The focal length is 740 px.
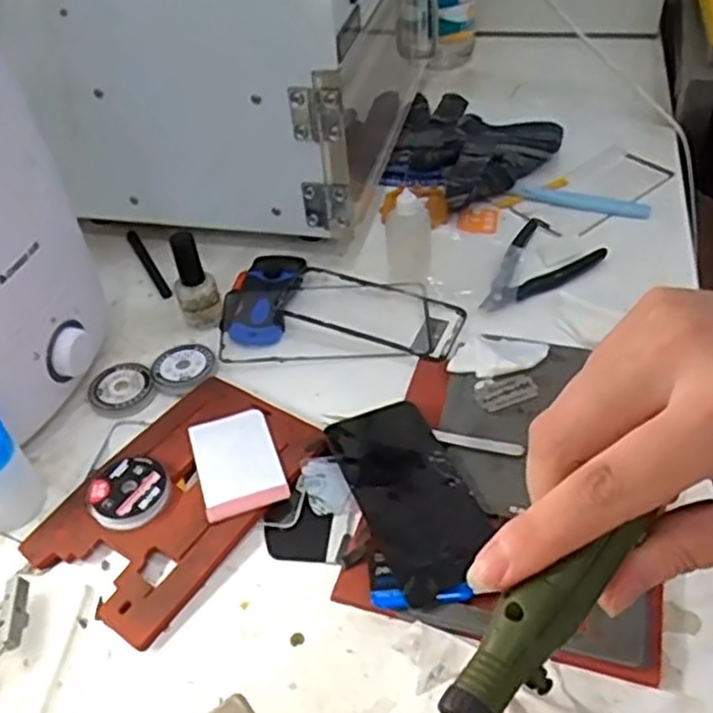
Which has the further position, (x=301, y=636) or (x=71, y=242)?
(x=71, y=242)

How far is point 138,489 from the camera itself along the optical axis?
448 millimetres

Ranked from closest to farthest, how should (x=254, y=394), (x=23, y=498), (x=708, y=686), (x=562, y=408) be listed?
1. (x=562, y=408)
2. (x=708, y=686)
3. (x=23, y=498)
4. (x=254, y=394)

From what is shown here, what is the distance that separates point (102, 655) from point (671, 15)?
3.052 feet

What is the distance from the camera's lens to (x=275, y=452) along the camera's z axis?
1.539 feet

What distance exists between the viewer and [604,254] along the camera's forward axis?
1.965 ft

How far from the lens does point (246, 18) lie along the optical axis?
49.9 cm

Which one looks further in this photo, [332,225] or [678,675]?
[332,225]

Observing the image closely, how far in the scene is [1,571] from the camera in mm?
433

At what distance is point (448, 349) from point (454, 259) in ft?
0.299

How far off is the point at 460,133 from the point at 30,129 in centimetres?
41.3

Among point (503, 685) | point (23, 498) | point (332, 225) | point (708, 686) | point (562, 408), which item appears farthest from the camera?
point (332, 225)

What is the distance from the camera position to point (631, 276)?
0.595 metres

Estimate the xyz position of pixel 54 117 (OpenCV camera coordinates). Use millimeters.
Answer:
(-241, -191, 588)

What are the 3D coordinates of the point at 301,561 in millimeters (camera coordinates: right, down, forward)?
(-32, 119, 426)

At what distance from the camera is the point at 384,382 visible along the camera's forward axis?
51.8 cm

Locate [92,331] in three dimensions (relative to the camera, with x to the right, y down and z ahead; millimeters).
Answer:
(-187, -18, 523)

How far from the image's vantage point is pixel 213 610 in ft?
1.340

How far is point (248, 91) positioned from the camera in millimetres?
537

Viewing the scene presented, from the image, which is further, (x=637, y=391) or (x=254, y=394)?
(x=254, y=394)

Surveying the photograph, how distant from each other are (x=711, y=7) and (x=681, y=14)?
0.308 ft

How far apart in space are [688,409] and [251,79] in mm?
422

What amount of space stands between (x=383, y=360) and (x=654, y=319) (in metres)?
0.299
